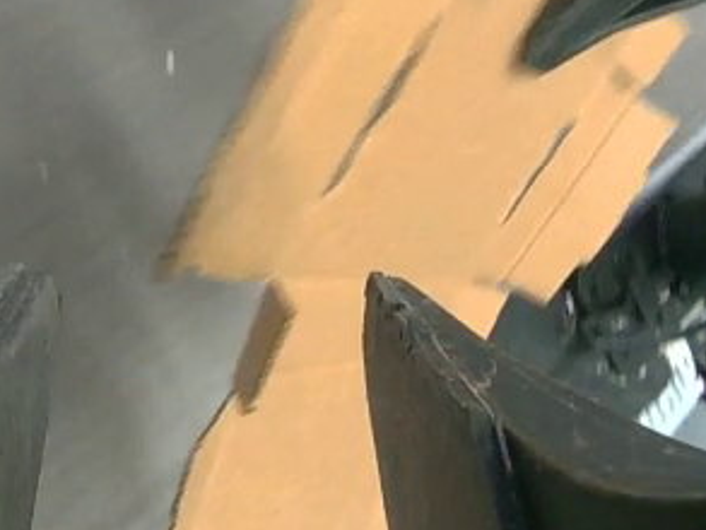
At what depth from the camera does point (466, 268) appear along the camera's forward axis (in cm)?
29.1

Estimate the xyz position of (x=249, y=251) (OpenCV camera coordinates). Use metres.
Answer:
(-0.020, -0.003, 0.183)

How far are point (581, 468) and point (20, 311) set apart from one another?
0.075 metres

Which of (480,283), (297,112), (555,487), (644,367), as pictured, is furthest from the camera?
(644,367)

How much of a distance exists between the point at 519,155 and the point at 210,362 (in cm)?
19.0

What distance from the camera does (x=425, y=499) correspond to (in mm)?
108

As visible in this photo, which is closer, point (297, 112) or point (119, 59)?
point (297, 112)

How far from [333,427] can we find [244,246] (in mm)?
87

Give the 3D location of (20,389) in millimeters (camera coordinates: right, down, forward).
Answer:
(-43, 16, 119)

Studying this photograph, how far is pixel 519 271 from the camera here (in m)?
0.326

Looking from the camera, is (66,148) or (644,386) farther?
(644,386)

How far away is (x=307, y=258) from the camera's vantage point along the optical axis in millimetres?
204

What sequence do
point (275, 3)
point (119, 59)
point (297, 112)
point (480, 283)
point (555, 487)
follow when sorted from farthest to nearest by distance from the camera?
point (275, 3) → point (119, 59) → point (480, 283) → point (297, 112) → point (555, 487)

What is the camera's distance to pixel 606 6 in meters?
0.227

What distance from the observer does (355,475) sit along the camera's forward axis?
28.2 cm

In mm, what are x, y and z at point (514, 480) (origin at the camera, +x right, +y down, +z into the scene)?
(12, 17, 78)

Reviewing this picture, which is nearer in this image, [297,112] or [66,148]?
[297,112]

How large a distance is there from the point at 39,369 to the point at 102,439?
0.252m

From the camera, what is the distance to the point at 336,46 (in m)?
0.161

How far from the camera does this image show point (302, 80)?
16.1 centimetres

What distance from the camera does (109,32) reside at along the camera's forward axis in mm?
394

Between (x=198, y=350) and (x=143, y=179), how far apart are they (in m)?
0.077

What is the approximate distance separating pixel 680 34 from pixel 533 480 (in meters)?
0.256
